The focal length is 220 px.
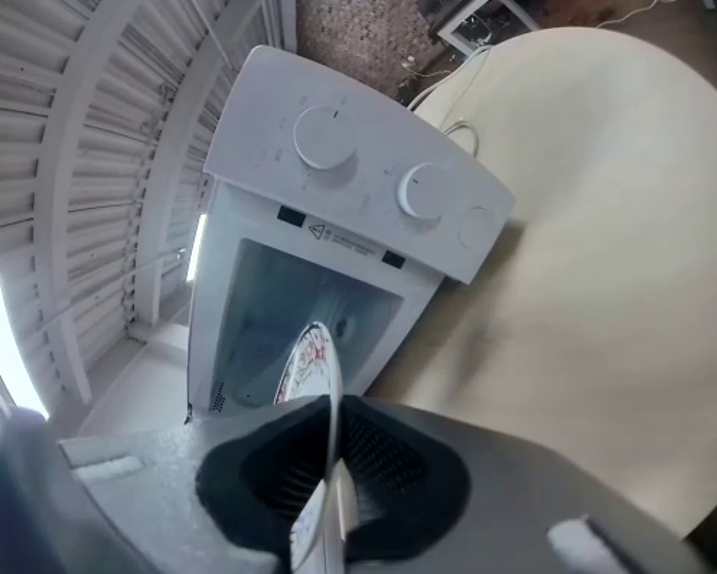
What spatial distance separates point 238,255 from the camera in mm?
175

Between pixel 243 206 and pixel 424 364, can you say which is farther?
pixel 424 364

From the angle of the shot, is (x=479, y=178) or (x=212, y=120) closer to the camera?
(x=479, y=178)

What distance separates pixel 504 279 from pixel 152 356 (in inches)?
148.12

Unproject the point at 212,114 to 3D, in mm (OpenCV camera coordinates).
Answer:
(-2196, -2730, 2444)

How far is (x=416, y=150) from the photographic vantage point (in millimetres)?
135

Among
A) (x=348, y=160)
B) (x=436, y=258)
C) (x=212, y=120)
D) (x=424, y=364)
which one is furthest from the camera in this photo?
(x=212, y=120)

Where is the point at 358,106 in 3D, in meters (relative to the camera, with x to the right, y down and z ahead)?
(0.002, -0.113, 0.114)

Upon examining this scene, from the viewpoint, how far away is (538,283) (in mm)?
154

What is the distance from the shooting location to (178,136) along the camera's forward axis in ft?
5.553

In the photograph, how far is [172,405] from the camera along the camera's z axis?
185.6 centimetres

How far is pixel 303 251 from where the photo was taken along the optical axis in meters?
0.182

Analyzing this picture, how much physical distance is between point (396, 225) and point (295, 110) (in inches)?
4.03

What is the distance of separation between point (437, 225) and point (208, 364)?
0.276m

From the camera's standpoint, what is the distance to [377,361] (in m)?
0.262

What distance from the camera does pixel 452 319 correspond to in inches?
8.97

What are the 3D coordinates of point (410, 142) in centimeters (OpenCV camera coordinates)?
(3.6, -9.7, 13.1)

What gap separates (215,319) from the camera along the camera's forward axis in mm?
190

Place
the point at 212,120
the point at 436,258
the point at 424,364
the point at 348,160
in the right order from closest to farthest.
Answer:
1. the point at 348,160
2. the point at 436,258
3. the point at 424,364
4. the point at 212,120

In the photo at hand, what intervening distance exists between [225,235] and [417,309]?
0.663 feet

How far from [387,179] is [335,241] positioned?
0.068 meters

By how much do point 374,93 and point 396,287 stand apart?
164 mm

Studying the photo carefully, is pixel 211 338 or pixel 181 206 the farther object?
pixel 181 206
